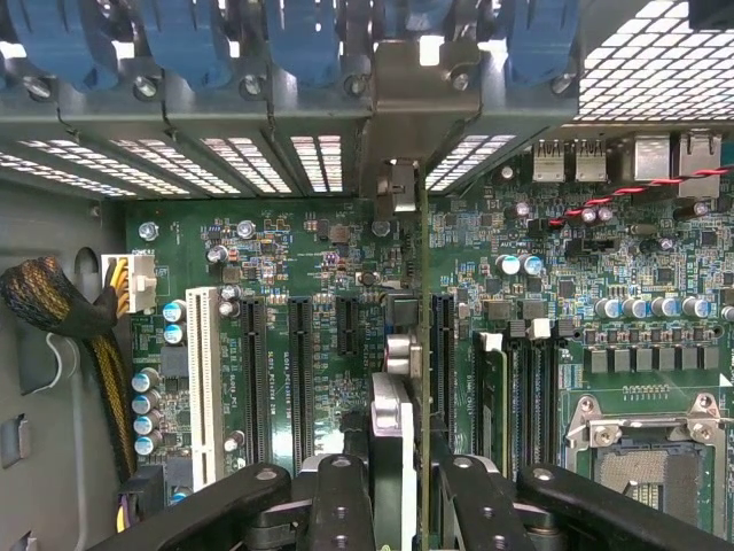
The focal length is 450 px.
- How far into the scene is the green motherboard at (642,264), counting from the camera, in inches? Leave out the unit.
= 8.0
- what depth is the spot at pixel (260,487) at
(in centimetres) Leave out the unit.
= 9.1
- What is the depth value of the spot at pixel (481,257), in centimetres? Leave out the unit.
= 20.1
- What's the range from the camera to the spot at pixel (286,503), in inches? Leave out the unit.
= 3.7
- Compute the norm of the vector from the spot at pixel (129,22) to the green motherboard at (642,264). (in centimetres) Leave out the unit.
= 21.2
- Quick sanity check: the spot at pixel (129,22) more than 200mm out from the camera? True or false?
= false
